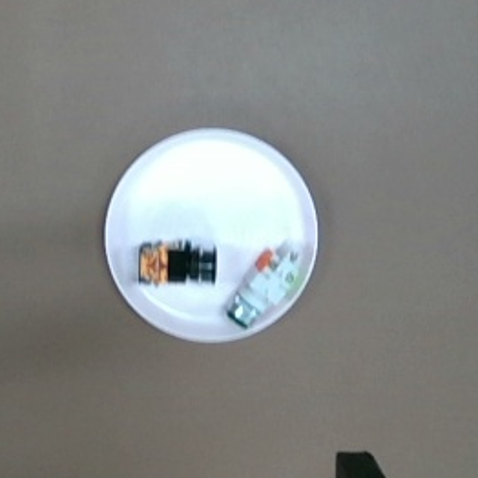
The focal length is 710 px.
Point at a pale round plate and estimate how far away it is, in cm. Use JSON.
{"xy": [219, 188], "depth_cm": 62.4}
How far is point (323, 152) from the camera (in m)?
0.623
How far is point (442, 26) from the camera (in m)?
0.611
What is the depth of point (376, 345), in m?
0.641
